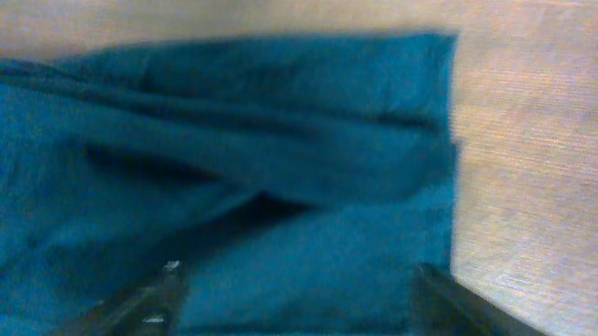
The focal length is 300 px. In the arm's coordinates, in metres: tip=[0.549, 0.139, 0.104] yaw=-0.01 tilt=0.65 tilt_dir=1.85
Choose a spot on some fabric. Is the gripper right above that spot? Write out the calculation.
Fabric: at (246, 157)
Going straight down, the gripper lands at: (328, 252)
Gap right in the picture ≈ -0.054 m
Gap up in the picture ≈ 0.060 m
Picture right, in the arm's axes = (cos(yaw), sin(yaw)) = (cos(-0.01), sin(-0.01)) = (1.000, -0.010)
Picture up, in the arm's axes = (-sin(yaw), cos(yaw)) = (0.010, 1.000)
Move = gap right · picture right + gap up · picture up = -0.054 · (1.000, -0.010) + 0.060 · (0.010, 1.000) = (-0.053, 0.061) m
New position = tip + move = (0.549, 0.139) + (-0.053, 0.061) = (0.496, 0.200) m
Distance to move = √((-0.053)² + 0.061²) = 0.081 m
Lined up (within 0.02 m)? 0.081 ≥ 0.02, so no
